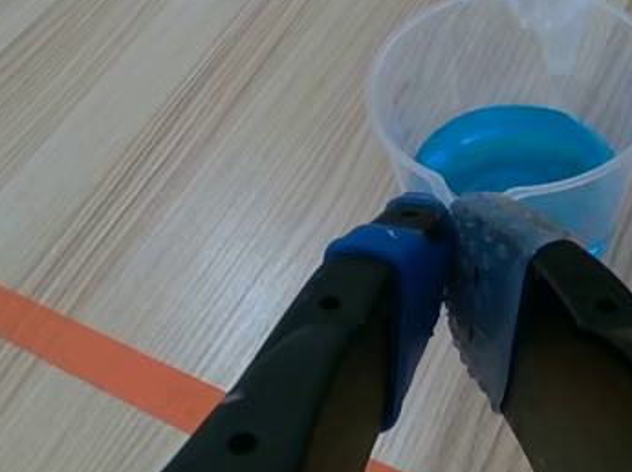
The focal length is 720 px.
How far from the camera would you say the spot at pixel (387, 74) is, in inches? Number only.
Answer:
9.6
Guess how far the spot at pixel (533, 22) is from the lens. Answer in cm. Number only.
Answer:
25.2
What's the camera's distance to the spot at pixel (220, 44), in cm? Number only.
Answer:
39.8
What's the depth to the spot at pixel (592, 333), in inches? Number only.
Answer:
3.1
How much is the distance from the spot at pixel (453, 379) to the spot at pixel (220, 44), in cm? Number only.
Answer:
23.3
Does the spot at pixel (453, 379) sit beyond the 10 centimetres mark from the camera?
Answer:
Yes
